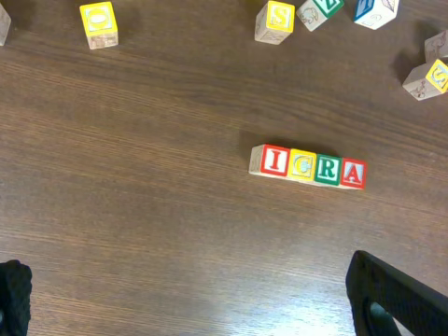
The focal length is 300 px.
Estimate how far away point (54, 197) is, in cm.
30.1
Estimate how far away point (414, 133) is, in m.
0.376
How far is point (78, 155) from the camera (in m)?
0.307
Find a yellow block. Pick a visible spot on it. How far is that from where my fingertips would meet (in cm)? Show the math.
Where the fingertips would meet: at (176, 275), depth ~ 9.5 cm
Yellow block: at (302, 159), depth ~ 31.6 cm
Ahead = object depth - fingertip depth = 31.6 - 9.5 = 22.1 cm
Right of the fingertips ~ 13.0 cm
Down from the fingertips ~ -4.4 cm
Total distance = sqrt(ahead**2 + right**2 + down**2) = sqrt(22.1**2 + 13.0**2 + (-4.4)**2) = 26.0 cm
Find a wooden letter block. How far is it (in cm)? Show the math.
Pixel: (275, 17)
Edge pixels: (257, 19), (293, 26)
Apparent span = sqrt((293 - 257)**2 + (26 - 19)**2) = 37 px
Actual span ~ 3.9 cm
Distance = focal length * actual span / apparent span = 300 * 3.9 / 37 = 31.6 cm
